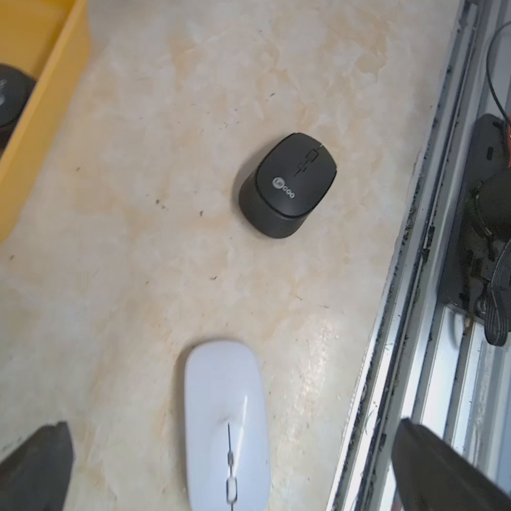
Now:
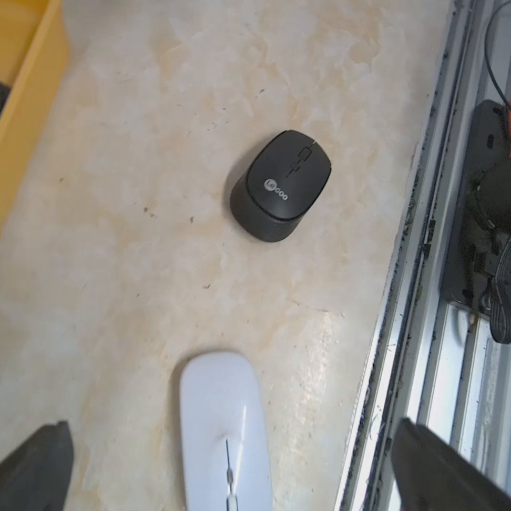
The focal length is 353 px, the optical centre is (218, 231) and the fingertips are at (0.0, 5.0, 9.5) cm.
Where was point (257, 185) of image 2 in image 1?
[265, 183]
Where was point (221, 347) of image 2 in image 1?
[225, 337]
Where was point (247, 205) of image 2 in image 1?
[256, 201]
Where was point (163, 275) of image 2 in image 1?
[172, 265]
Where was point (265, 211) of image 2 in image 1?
[272, 208]
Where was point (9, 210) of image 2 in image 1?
[27, 194]
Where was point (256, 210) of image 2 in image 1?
[264, 206]
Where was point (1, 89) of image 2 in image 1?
[26, 79]
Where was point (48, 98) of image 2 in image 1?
[69, 91]
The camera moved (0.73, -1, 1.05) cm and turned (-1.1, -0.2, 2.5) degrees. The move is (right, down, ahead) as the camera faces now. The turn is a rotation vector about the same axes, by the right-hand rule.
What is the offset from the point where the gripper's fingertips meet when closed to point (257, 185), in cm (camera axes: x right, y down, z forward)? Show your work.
Match in image 1: (265, 183)
Lens distortion: small
With the camera's turn undone = (265, 183) rotated by (1.1, 0.2, -2.5) degrees = (264, 174)
Parallax in y = 174 - 185 = -11 px
Pixels from centre = 174 - 231 = -57 px
Depth = (focal length * move down - pixels from centre * move ahead) / parallax = (353 * (-1) - (-57) * 1.05) / (-11) = (-353 - (-59.85)) / (-11) = -293.15 / (-11) = 26.6 cm
Right of the camera ≈ 2.9 cm
Down from the camera ≈ -3.2 cm
Offset = (right, down, depth) - fingertips = (2.9, -3.2, 26.6) - (0.0, 5.0, 9.5) = (2.9, -8.2, 17.1) cm
Between the fingers? no
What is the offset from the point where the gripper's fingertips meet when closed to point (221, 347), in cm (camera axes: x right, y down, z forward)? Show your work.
Match in image 1: (225, 337)
Lens distortion: small
With the camera's turn undone = (225, 337) rotated by (1.1, 0.2, -2.5) degrees = (231, 329)
Parallax in y = 329 - 347 = -18 px
Pixels from centre = 329 - 231 = 98 px
Depth = (focal length * move down - pixels from centre * move ahead) / parallax = (353 * (-1) - 98 * 1.05) / (-18) = (-353 - 102.9) / (-18) = -455.9 / (-18) = 25.3 cm
Right of the camera ≈ 0.1 cm
Down from the camera ≈ 7.8 cm
Offset = (right, down, depth) - fingertips = (0.1, 7.8, 25.3) - (0.0, 5.0, 9.5) = (0.1, 2.8, 15.8) cm
Between the fingers? no
